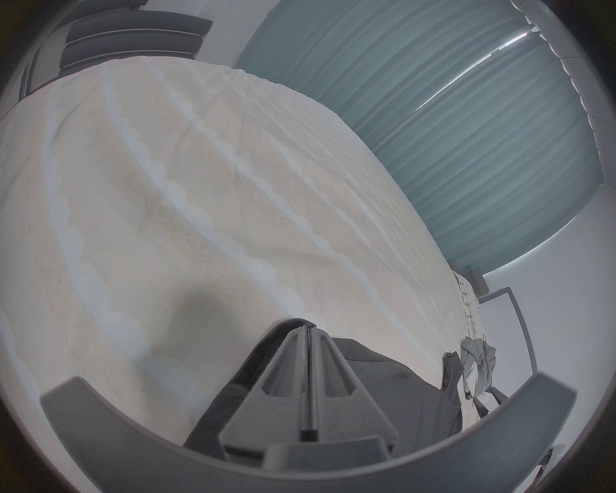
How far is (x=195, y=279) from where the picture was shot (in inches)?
3.18

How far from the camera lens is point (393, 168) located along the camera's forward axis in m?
1.163

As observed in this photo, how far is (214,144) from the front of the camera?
138mm

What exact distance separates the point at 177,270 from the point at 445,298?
73.6 centimetres

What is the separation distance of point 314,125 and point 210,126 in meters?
0.329

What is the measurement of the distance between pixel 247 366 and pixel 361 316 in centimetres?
11.6

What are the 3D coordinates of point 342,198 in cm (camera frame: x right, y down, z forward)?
(5.5, -7.5, 24.8)

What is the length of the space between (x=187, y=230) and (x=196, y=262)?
0.022 metres

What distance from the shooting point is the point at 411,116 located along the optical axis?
0.896 meters

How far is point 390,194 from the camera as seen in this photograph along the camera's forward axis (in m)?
0.569

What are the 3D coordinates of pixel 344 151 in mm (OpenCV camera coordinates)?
(108, -272, 429)

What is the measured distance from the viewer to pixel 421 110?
0.842m

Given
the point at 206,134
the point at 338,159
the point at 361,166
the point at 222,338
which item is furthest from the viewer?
the point at 361,166

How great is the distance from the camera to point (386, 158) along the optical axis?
114.8 cm

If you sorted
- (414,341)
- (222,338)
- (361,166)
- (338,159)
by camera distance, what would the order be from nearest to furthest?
(222,338)
(414,341)
(338,159)
(361,166)

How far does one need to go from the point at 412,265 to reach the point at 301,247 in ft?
1.033

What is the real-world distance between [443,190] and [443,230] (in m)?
0.370

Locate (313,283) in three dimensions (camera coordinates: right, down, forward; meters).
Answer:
(0.005, 0.030, 0.135)

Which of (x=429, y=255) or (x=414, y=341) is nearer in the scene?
(x=414, y=341)

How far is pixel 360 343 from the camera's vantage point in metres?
0.138

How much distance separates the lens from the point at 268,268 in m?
0.114

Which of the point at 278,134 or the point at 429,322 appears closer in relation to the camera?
the point at 278,134
